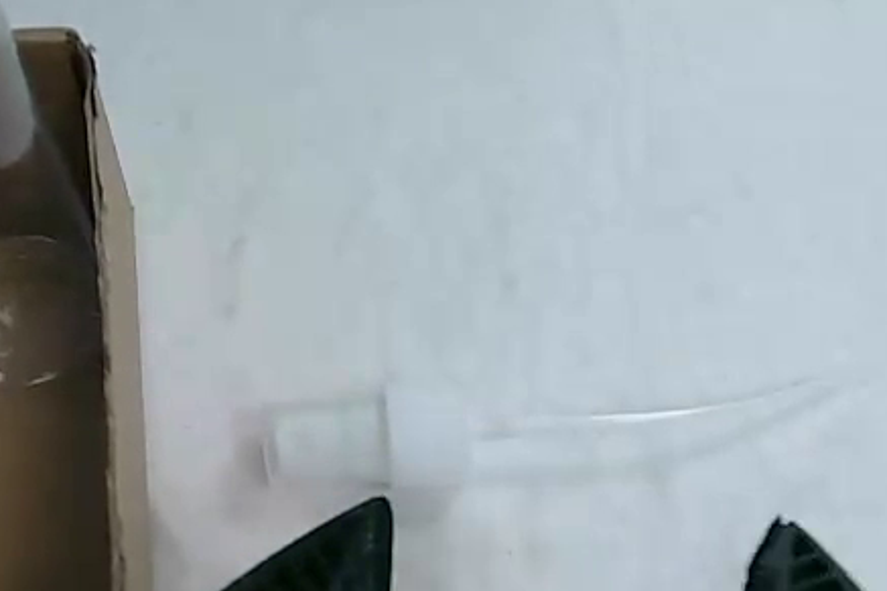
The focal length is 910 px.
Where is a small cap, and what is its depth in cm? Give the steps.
Pixel: (396, 439)
Edge pixels: (266, 437), (469, 437)
Size in pixels = 469 - 266 = 203 px
Real size: about 4.6 cm
Distance from the camera = focal length * real size / size in pixels = 910 * 4.6 / 203 = 20.6 cm
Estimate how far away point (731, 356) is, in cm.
23.7
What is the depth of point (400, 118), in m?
0.264
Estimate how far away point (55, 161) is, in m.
0.190
